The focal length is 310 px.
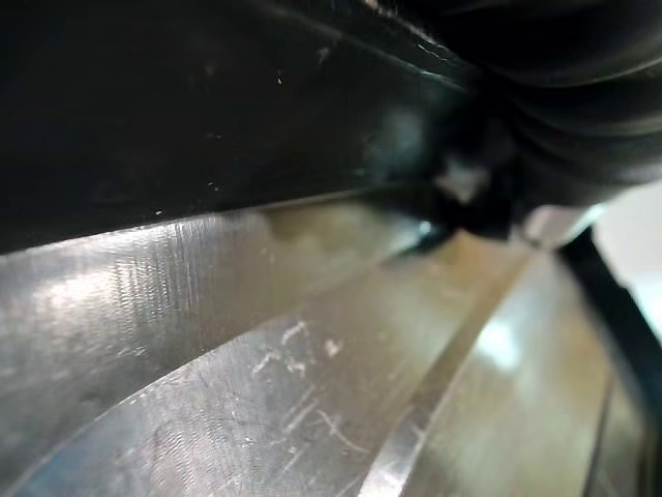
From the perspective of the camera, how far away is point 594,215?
0.078 m

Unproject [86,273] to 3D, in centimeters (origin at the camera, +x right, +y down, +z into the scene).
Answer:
(-3.8, 0.2, 4.7)

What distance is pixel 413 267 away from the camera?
3.71 inches

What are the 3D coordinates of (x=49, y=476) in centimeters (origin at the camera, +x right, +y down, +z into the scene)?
(-3.8, 2.8, 4.0)

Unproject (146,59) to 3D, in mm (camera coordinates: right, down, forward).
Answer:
(-24, -25, 39)

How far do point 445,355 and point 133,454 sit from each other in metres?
0.077

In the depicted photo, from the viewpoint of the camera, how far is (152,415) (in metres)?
0.048

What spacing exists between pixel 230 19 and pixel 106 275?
0.041 meters

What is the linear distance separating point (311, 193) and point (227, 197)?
0.064 ft

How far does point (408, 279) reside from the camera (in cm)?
9.2

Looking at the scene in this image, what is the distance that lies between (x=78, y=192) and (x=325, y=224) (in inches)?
1.81

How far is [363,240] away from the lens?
8.2 cm

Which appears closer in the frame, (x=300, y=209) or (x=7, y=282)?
(x=7, y=282)

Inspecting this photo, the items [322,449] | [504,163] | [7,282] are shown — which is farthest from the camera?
[504,163]

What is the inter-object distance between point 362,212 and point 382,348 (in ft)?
0.117

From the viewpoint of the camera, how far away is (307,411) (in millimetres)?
63

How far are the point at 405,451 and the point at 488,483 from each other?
30mm

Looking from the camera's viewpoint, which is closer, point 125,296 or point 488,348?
point 125,296

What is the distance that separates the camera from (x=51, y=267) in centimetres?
4.4

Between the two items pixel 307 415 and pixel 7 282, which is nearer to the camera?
pixel 7 282

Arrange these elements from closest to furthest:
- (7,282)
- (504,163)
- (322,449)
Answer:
1. (7,282)
2. (322,449)
3. (504,163)

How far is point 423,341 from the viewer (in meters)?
0.089

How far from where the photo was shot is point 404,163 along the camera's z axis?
0.082m
